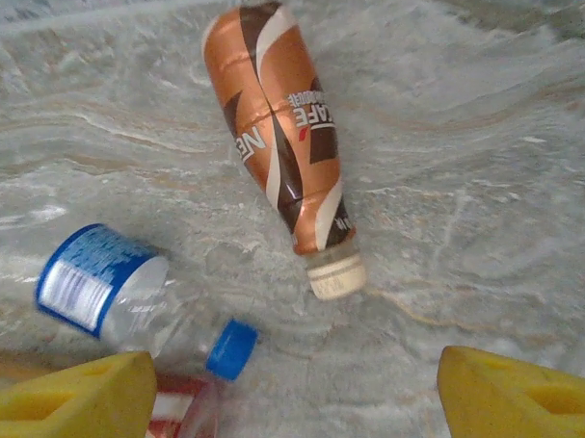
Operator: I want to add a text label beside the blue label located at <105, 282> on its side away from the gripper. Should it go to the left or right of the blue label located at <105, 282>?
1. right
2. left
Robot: 2
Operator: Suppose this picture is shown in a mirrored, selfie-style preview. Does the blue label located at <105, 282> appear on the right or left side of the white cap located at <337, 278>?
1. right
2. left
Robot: 1
